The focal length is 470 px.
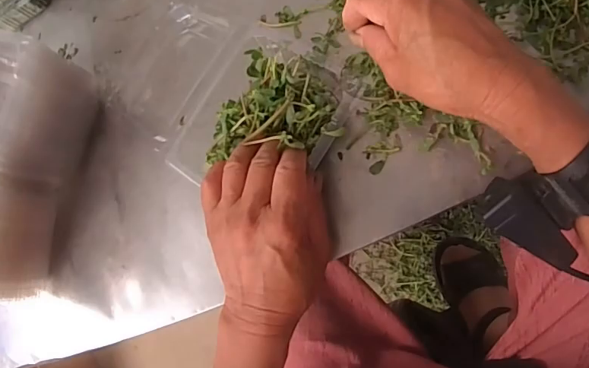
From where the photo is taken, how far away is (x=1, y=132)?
32.7 cm

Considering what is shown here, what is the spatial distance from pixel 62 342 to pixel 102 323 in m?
0.07

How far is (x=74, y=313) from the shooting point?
0.42 meters

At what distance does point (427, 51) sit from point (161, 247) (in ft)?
0.93

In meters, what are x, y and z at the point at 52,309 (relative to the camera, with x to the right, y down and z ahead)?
(-0.252, 0.132, 0.426)

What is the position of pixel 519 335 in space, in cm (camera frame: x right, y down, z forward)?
(19.0, 13.5, 35.7)

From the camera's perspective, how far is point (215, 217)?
326mm

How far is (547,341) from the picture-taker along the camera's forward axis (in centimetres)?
33.2

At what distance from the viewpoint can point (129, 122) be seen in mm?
429

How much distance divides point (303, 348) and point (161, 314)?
171 mm

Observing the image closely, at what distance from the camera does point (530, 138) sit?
0.744 ft

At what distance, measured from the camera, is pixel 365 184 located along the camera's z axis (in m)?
0.36

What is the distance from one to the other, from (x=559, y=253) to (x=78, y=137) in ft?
1.45

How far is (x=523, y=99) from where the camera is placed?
22.1cm

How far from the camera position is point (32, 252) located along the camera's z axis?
394 mm

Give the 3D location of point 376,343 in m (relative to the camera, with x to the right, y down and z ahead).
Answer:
(0.087, 0.179, 0.494)
